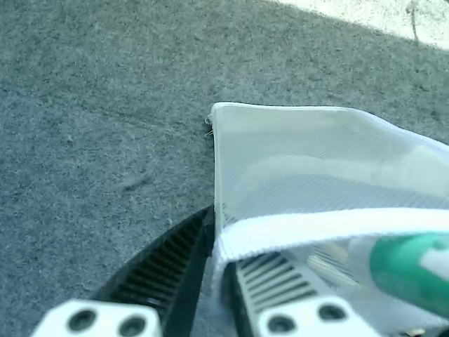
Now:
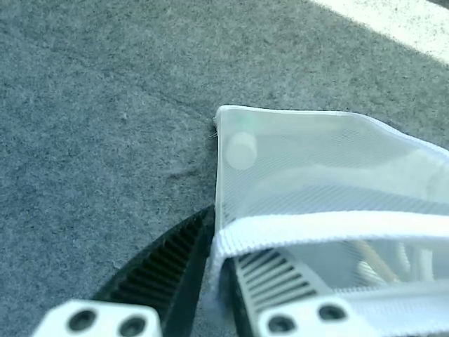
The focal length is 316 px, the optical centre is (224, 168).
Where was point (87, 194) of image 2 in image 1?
[45, 222]
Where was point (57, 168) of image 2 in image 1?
[11, 202]
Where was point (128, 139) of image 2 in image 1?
[77, 160]
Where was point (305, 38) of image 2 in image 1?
[235, 29]
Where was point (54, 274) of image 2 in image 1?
[26, 308]
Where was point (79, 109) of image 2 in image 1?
[23, 139]
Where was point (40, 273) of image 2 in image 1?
[12, 309]
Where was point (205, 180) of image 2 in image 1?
[160, 186]
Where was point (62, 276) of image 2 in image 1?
[34, 309]
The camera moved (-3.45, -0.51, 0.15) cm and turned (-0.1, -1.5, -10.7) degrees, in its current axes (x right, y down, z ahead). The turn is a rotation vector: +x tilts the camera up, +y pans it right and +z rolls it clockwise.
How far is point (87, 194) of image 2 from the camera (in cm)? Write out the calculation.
In image 1: (45, 222)
Lens distortion: small
With the camera's turn undone = (45, 222) rotated by (0.1, 1.5, 10.7) degrees = (49, 188)
Parallax in x = 49 - 87 = -38 px
Pixels from centre = 49 - 224 = -175 px
Depth = (focal length * move right - pixels from centre * move ahead) / parallax = (316 * (-3.45) - (-175) * 0.15) / (-38) = (-1090.2 - (-26.25)) / (-38) = -1063.95 / (-38) = 28.0 cm
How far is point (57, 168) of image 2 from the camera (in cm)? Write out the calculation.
In image 1: (11, 202)
Lens distortion: small
With the camera's turn undone = (11, 202) rotated by (0.1, 1.5, 10.7) degrees = (20, 162)
Parallax in x = 20 - 57 = -37 px
Pixels from centre = 20 - 224 = -204 px
Depth = (focal length * move right - pixels from centre * move ahead) / parallax = (316 * (-3.45) - (-204) * 0.15) / (-37) = (-1090.2 - (-30.6)) / (-37) = -1059.6 / (-37) = 28.6 cm
